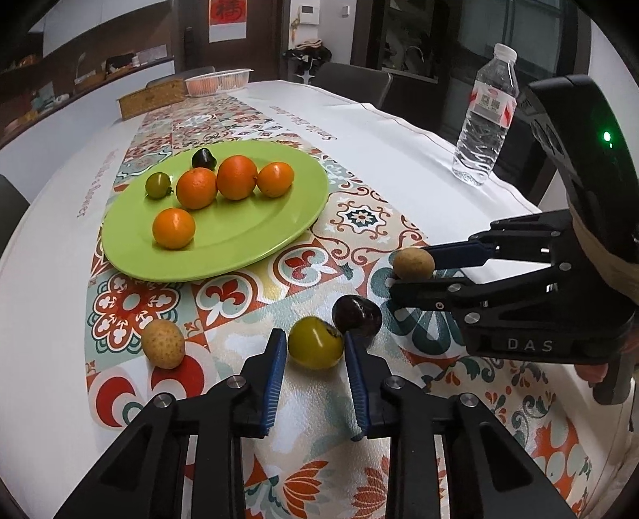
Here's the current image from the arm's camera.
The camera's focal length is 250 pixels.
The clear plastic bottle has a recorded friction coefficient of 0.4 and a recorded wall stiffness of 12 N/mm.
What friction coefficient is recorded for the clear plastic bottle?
The recorded friction coefficient of the clear plastic bottle is 0.4.
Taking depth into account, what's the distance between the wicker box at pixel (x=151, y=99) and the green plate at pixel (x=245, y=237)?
Around 88.4 centimetres, point to point.
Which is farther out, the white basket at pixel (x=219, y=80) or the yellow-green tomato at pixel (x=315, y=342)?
The white basket, I'd say.
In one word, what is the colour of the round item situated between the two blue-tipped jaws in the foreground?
Green
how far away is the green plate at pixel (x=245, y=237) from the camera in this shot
About 17.1 centimetres.
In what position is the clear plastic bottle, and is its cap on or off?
Upright, cap on
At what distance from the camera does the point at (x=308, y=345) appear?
10.9 centimetres.
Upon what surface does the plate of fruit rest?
The plate rests on a white table decorated with a colourful tile-patterned design.
